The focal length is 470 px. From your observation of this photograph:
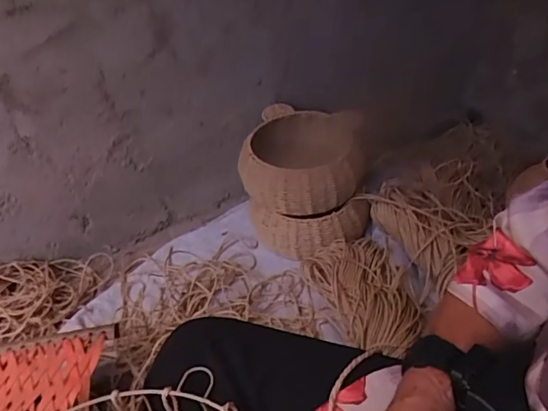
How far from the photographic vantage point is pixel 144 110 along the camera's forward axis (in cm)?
120.2

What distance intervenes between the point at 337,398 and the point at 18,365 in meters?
0.693

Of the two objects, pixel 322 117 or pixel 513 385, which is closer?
pixel 513 385

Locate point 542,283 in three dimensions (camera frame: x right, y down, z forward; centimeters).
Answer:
(20.0, 5.8, 35.3)

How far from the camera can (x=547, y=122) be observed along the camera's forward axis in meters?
1.552

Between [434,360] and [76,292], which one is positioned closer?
[434,360]

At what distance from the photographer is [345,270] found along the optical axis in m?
1.104

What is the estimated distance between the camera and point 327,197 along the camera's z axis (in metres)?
1.176

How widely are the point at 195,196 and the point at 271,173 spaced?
382 millimetres

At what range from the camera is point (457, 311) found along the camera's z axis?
36.1 centimetres

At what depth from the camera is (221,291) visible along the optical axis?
3.882ft

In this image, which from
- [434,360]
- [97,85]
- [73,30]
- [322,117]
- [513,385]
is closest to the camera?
[513,385]

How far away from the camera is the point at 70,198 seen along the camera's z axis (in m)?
1.205

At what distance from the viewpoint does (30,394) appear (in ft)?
2.644

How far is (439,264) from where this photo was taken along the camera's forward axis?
103.2 cm

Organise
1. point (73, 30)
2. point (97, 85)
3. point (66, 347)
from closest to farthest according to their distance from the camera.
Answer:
point (66, 347) → point (73, 30) → point (97, 85)

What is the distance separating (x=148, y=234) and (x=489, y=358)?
1.182 m

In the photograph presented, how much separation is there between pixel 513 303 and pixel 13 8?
1026 millimetres

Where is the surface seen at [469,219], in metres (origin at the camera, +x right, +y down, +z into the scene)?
(0.450, 0.033, 1.093)

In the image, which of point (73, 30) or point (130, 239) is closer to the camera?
point (73, 30)

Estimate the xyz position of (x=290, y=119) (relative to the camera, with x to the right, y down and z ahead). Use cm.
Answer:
(4.5, -24.3, 134.2)

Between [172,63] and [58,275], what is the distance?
0.651 metres

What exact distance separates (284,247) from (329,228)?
0.430 ft
